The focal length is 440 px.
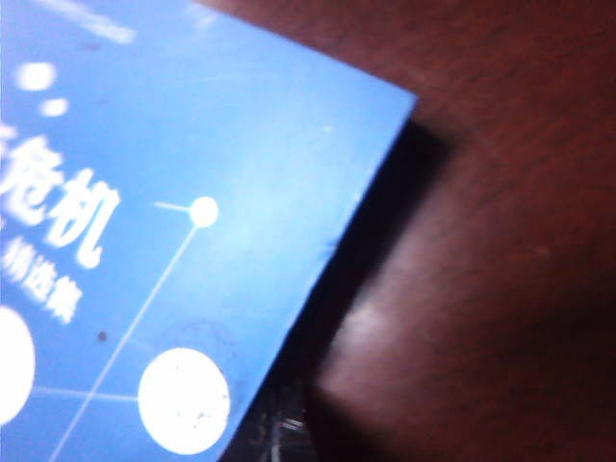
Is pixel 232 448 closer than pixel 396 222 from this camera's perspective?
Yes

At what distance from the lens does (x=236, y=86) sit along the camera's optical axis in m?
0.092

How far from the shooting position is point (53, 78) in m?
0.099

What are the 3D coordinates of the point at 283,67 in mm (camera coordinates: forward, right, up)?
(91, -6, 34)

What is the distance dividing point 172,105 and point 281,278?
4.4 centimetres

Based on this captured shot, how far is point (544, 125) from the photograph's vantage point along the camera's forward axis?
0.309 ft

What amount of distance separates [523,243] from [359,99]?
0.046 meters

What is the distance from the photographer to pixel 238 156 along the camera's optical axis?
90 millimetres

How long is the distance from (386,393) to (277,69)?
0.074m

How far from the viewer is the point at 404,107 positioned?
0.280 feet

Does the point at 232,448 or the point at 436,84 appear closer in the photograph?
the point at 232,448

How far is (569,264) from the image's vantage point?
3.51 inches

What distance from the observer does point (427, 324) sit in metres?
0.097

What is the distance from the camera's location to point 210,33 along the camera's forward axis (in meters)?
0.095

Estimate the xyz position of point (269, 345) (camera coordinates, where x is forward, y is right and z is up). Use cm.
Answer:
(8.5, -0.9, -2.2)
